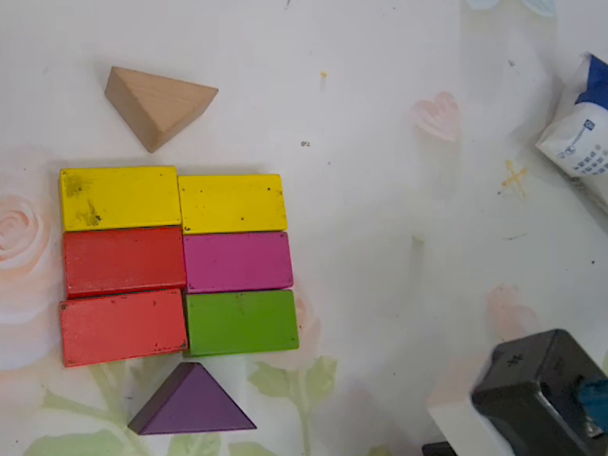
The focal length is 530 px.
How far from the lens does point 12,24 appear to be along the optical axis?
0.263 metres

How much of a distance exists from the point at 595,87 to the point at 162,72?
29.3 cm

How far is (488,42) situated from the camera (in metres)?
0.428

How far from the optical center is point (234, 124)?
31.5 cm

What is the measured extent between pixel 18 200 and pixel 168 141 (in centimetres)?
8.8

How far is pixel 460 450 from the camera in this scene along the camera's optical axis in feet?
0.694

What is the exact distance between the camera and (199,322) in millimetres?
262

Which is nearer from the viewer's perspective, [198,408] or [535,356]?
[535,356]

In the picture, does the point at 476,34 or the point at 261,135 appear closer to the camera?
the point at 261,135

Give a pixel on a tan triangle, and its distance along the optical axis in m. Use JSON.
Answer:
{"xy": [158, 105], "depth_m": 0.263}

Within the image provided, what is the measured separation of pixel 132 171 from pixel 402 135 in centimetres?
18.6

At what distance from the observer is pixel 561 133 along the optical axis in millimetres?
402

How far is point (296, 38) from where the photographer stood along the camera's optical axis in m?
0.350

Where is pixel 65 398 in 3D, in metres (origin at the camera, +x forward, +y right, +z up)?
(0.235, -0.116, -0.078)

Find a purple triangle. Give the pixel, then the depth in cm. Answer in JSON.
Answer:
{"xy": [192, 403], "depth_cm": 23.7}

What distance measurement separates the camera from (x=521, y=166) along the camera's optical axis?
414mm

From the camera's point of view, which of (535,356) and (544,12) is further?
(544,12)

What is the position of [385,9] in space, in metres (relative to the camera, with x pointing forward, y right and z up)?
(0.390, 0.050, 0.140)

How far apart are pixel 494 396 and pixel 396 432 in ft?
0.446
